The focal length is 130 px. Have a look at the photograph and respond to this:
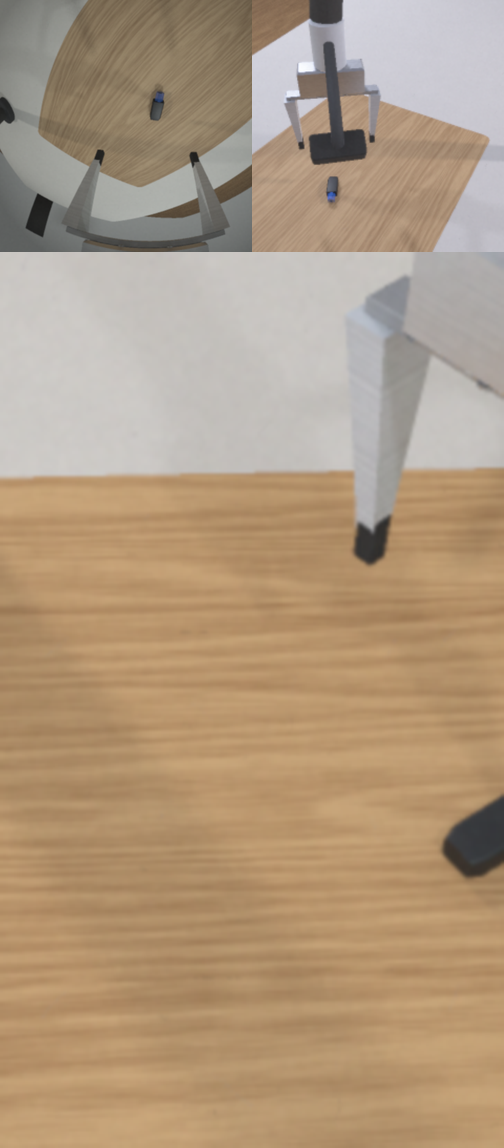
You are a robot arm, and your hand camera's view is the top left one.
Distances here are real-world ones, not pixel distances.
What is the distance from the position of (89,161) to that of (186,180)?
31.8 cm

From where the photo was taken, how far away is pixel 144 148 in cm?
28.2

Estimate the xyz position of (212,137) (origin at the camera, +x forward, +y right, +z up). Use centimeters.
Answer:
(23.6, 19.0, -3.0)

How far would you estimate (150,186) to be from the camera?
1.365ft

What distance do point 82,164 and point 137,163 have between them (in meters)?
0.177

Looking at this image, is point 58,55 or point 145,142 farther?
point 145,142

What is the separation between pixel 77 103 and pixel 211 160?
0.365 m

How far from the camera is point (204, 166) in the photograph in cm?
31.1

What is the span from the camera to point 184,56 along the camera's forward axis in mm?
148

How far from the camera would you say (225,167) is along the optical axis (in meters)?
0.310

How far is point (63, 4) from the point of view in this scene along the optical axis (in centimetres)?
11.8

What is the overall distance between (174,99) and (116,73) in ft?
0.341

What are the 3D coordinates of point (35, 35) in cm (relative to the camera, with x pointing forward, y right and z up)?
(15.4, -18.1, 15.6)

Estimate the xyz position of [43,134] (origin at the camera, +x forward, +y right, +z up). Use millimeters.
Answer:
(320, -240, -28)

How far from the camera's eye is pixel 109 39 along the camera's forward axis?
0.498 ft

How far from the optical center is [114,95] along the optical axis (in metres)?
0.209

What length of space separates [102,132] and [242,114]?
1.006 feet

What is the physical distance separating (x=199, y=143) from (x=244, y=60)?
0.655 ft

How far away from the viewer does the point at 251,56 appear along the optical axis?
4.39 inches

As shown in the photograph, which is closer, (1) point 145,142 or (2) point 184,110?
(2) point 184,110
